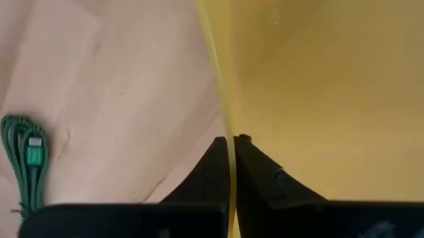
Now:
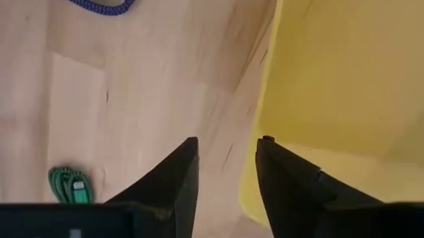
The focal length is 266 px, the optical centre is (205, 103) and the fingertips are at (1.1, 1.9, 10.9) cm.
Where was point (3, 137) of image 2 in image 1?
out of view
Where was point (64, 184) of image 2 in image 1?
[18, 136]
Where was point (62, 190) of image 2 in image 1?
[14, 143]
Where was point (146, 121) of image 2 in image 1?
[132, 89]
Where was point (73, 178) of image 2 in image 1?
[30, 132]
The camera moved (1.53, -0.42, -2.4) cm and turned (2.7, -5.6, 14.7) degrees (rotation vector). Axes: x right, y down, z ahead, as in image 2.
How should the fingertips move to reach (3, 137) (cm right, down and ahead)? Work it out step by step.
Same point in image 1: out of view, so can't triangulate
Depth by eye ≈ 24.2 cm
Right of the camera ≈ -18.6 cm
Down from the camera ≈ 3.2 cm
Offset = (right, down, depth) - fingertips = (-18.6, 3.2, 24.2) - (1.1, 1.9, 10.9) = (-19.7, 1.3, 13.3) cm
Between the fingers? no
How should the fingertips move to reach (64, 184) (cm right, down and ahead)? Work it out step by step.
Same point in image 1: (18, 136)
Lens distortion: small
Without the rotation = (18, 136) rotated by (-2.7, 5.6, -14.7) degrees = (67, 187)
Disparity in x = 67 - 64 = 3 px, too small to triangulate
Depth by eye ≈ 24.4 cm
Right of the camera ≈ -13.1 cm
Down from the camera ≈ 7.5 cm
Offset = (right, down, depth) - fingertips = (-13.1, 7.5, 24.4) - (1.1, 1.9, 10.9) = (-14.2, 5.6, 13.5) cm
Between the fingers? no
